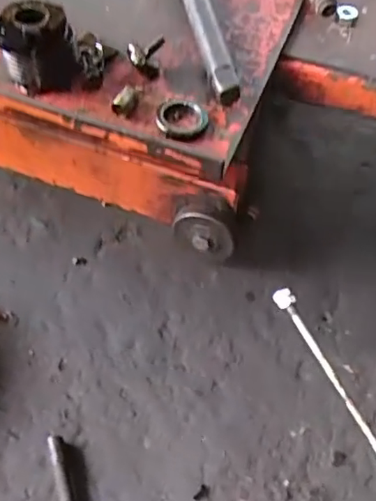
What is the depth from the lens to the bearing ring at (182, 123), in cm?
29.2
